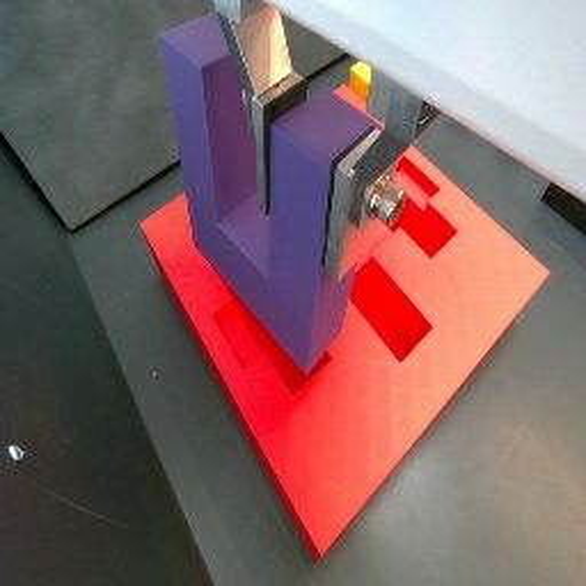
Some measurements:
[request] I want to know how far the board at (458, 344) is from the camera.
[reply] 24.4 centimeters, roughly.
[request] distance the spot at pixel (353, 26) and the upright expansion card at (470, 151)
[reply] I don't see any upright expansion card in this image.
